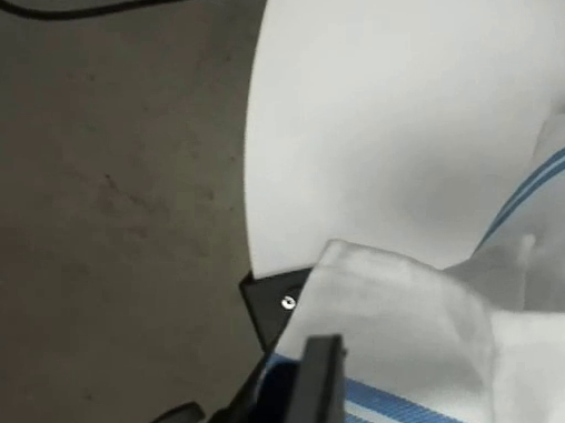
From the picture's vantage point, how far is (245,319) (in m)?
1.665

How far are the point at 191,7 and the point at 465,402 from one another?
4.124ft

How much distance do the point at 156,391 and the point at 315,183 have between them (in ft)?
4.187

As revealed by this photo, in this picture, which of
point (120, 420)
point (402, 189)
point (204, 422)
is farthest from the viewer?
point (120, 420)

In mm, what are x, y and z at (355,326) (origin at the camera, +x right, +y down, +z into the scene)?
(35, 56, 392)

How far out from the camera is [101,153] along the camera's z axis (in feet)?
5.408

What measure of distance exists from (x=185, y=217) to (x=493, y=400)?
4.404 ft

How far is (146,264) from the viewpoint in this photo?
1.696 metres

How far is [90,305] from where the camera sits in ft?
5.822

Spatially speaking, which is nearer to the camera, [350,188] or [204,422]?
[204,422]

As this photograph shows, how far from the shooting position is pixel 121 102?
1.599 m

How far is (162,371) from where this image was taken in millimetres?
1768

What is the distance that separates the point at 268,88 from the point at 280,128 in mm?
30

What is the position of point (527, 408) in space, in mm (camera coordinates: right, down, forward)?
(98, 79, 314)

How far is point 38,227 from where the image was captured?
1.750m

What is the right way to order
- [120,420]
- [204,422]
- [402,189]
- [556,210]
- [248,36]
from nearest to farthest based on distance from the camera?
[556,210], [204,422], [402,189], [248,36], [120,420]

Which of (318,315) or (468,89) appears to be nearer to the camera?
(318,315)

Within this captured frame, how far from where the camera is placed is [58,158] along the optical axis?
66.27 inches

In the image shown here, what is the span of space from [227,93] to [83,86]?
0.922 feet

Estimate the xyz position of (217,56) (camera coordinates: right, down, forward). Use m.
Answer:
(-0.110, -0.274, 1.509)

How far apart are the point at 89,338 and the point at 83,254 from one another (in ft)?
0.627

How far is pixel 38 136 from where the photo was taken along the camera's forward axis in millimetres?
1681

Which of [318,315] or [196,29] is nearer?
[318,315]
